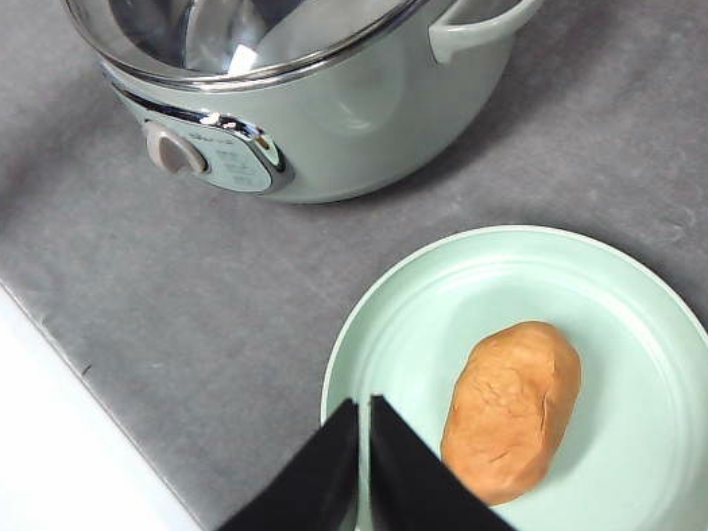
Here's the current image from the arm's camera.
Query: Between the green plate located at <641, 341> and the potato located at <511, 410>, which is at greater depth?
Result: the green plate
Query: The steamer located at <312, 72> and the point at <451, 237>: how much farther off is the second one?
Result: approx. 68 mm
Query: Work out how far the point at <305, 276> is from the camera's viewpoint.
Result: approx. 389 mm
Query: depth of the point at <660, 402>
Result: approx. 306 mm
